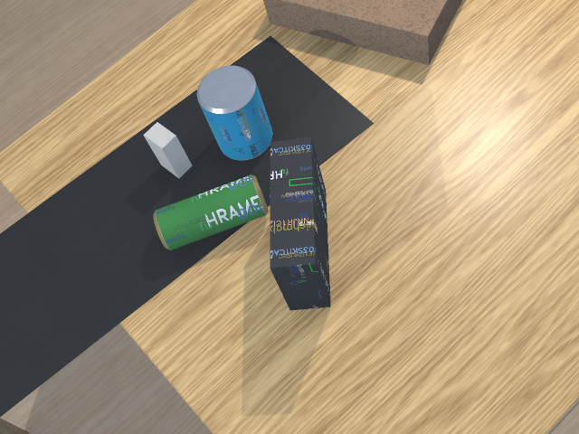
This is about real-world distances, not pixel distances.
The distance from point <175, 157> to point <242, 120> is 11 centimeters.
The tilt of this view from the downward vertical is 31 deg.
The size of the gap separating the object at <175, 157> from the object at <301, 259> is 14 centimeters.
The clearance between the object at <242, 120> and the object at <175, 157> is 4 centimeters.
